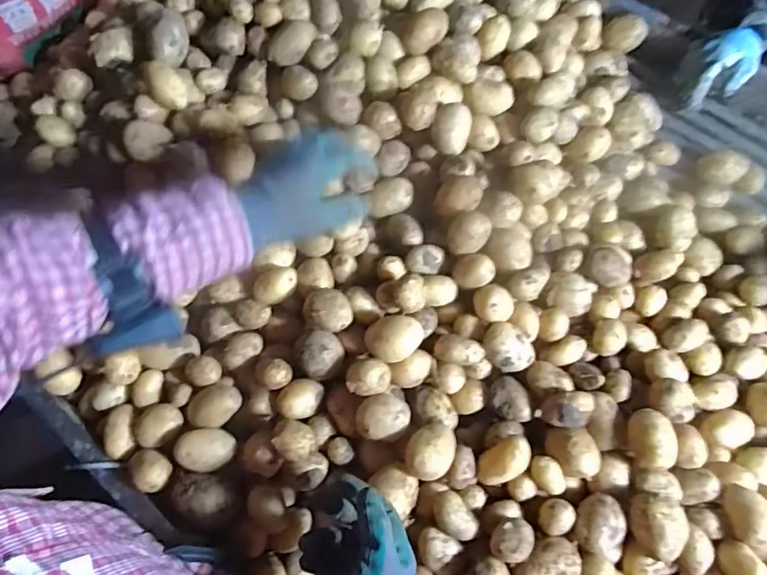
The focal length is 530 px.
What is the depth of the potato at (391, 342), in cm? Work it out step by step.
Endpoints: (364, 337), (424, 337)
True size ≈ 6.5 cm
Size in pixels = 424 − 364 = 60 px
Depth = focal length × true size ÷ size in pixels = 530 × 6.5 ÷ 60 = 57.4 cm
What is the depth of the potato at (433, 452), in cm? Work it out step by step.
Endpoints: (430, 423), (430, 482)
True size ≈ 5.9 cm
Size in pixels = 482 − 423 = 59 px
Depth = focal length × true size ÷ size in pixels = 530 × 5.9 ÷ 59 = 53.0 cm
